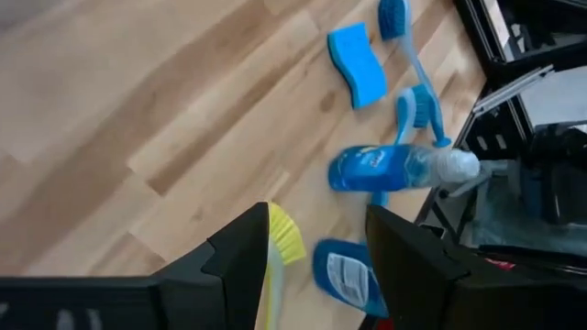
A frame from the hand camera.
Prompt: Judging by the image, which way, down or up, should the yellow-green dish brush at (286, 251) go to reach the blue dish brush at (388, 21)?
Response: up

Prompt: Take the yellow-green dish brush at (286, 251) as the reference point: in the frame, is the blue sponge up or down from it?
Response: up

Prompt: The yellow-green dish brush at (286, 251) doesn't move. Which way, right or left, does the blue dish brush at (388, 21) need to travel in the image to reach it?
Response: left

